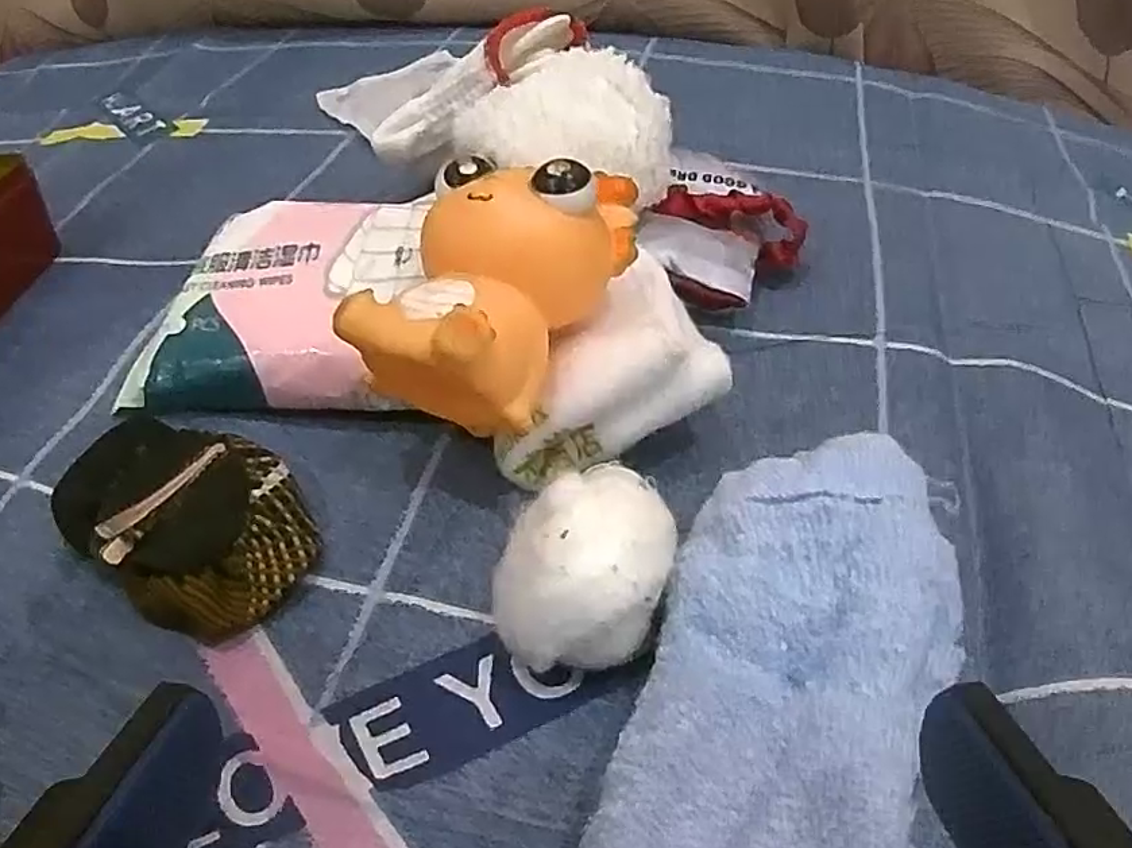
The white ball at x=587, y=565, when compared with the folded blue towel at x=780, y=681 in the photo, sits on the left.
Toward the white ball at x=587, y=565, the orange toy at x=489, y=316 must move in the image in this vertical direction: down.
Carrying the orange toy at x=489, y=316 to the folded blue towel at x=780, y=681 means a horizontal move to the right in the frame.
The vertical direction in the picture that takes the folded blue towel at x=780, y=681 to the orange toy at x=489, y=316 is up.
